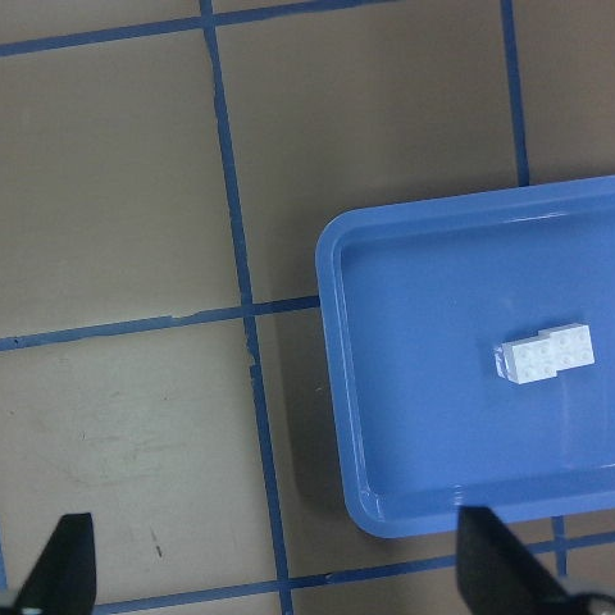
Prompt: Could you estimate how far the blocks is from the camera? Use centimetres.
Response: approximately 47.6 cm

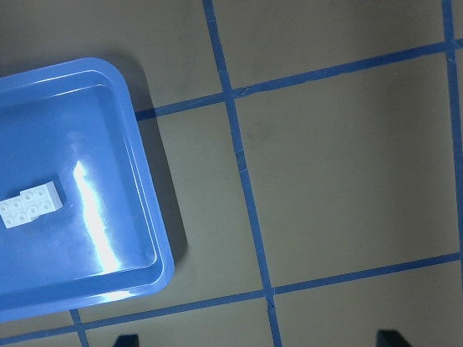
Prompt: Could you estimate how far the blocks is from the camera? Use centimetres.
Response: approximately 43.8 cm

